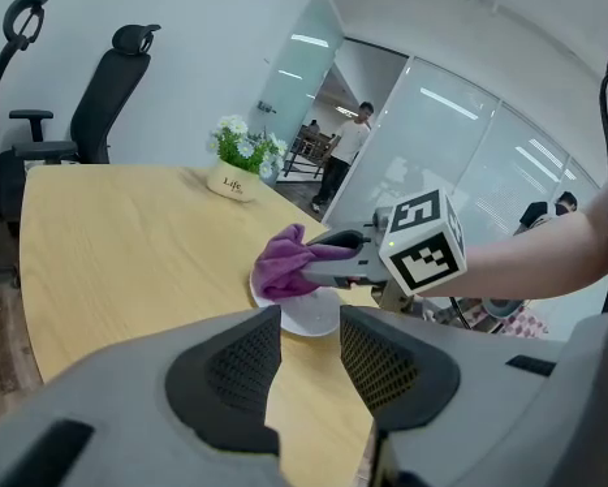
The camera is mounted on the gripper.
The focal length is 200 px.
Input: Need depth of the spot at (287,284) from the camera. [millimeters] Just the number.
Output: 264
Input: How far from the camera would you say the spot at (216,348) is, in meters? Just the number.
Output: 0.071
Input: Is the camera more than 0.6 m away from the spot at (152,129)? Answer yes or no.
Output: Yes
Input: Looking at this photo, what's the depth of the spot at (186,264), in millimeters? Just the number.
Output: 249
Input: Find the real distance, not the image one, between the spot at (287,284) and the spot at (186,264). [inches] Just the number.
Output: 5.4
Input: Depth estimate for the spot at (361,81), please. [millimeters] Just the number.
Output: 2101
